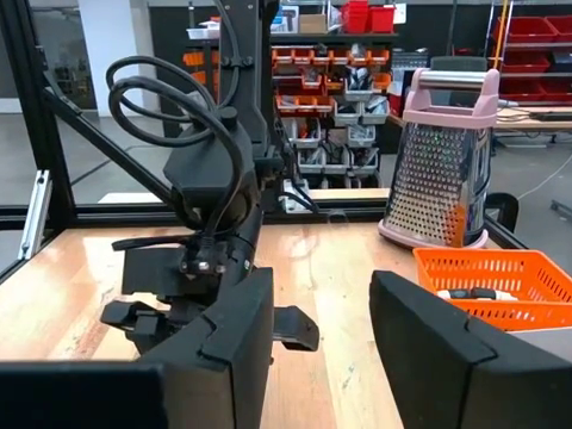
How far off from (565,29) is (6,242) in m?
5.143

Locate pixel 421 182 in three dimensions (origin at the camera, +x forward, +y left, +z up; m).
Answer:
(0.564, -0.197, 0.046)

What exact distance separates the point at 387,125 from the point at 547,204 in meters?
1.619

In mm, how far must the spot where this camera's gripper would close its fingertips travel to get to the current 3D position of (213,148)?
203

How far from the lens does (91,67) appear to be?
480.2cm

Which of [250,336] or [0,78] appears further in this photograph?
[0,78]

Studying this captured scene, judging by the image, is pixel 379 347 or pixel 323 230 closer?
pixel 379 347

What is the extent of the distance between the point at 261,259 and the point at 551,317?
36.2 centimetres

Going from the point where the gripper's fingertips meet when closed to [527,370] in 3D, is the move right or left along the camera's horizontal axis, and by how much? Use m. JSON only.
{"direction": "right", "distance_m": 0.020}

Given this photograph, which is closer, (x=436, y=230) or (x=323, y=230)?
(x=436, y=230)

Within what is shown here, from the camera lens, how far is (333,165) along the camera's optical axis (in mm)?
2388

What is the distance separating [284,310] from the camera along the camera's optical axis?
10.58 inches

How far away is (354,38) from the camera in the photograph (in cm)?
209.4

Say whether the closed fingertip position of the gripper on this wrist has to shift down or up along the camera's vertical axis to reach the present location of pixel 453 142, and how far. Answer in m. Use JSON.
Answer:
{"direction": "up", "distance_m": 0.116}

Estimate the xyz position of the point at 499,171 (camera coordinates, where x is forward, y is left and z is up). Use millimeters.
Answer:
(3768, -2089, 424)

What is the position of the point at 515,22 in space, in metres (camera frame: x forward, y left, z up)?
(3.747, -2.231, 1.870)

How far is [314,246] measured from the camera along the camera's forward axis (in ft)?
2.023

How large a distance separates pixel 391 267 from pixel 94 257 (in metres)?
0.448

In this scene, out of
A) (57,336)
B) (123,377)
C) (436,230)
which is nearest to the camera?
(123,377)

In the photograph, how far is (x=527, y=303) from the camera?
366mm

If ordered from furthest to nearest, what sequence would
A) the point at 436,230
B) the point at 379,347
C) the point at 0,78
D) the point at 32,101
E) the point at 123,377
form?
1. the point at 0,78
2. the point at 32,101
3. the point at 436,230
4. the point at 379,347
5. the point at 123,377

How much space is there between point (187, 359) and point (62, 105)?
682mm

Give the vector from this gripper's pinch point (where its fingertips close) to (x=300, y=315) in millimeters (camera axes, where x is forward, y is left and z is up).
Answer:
(165, -1, -52)

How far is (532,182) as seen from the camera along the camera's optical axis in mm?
3446

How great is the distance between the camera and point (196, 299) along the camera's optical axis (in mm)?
297

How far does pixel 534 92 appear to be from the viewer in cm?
380.0

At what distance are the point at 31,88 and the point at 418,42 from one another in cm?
410.8
